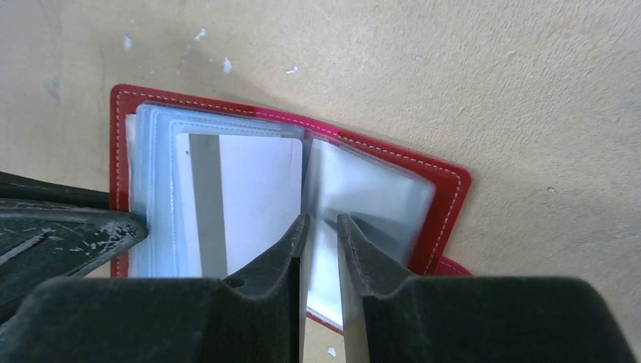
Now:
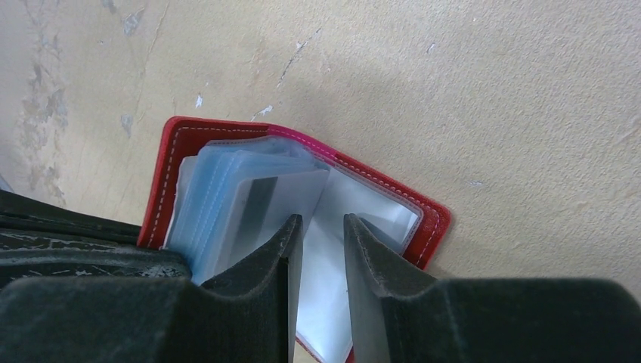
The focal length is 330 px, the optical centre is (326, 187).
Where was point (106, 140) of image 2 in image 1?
[34, 113]
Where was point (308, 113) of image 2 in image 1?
[243, 27]
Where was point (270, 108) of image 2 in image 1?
[203, 32]
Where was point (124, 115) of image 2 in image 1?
[48, 79]
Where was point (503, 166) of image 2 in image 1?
[438, 34]
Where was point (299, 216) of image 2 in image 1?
moved
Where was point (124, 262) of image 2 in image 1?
moved
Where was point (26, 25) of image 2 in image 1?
out of view
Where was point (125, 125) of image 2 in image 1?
[51, 91]
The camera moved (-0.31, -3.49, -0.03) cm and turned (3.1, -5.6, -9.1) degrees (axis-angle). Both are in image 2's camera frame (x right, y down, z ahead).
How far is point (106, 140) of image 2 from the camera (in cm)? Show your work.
In image 1: (34, 113)
Lens distortion: small
With the camera's turn undone = (34, 113) rotated by (-3.1, 5.6, 9.1) degrees = (103, 97)
Parallax in y = 97 - 140 = -43 px
Pixels from centre = 97 - 187 = -90 px
Depth = (focal length * move down - pixels from centre * move ahead) / parallax = (330 * (-3.49) - (-90) * (-0.03)) / (-43) = (-1151.7 - 2.7) / (-43) = -1154.4 / (-43) = 26.8 cm
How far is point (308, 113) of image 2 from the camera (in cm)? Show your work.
In image 1: (243, 27)
Lens distortion: small
With the camera's turn undone = (243, 27) rotated by (-3.1, 5.6, 9.1) degrees = (302, 43)
Parallax in y = 43 - 113 = -70 px
Pixels from centre = 43 - 187 = -144 px
Depth = (focal length * move down - pixels from centre * move ahead) / parallax = (330 * (-3.49) - (-144) * (-0.03)) / (-70) = (-1151.7 - 4.32) / (-70) = -1156.02 / (-70) = 16.5 cm
